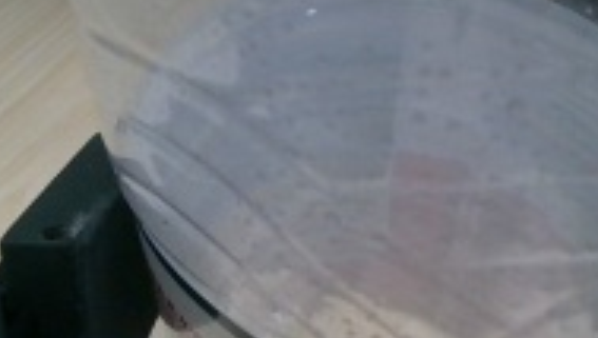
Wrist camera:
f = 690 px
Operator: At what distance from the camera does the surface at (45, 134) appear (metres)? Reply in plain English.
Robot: From the lens, the surface at (45, 134) is about 0.259 metres away.
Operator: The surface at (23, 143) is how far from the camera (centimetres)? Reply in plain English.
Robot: Relative to the camera, the surface at (23, 143) sits at a depth of 25.6 centimetres.
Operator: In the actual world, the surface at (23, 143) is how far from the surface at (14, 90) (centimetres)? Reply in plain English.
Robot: In the real scene, the surface at (23, 143) and the surface at (14, 90) are separated by 3.5 centimetres, point to point.
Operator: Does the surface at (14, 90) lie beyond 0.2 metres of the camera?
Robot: Yes
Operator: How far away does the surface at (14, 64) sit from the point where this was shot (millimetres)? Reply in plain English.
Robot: The camera sees the surface at (14, 64) at a depth of 290 millimetres.
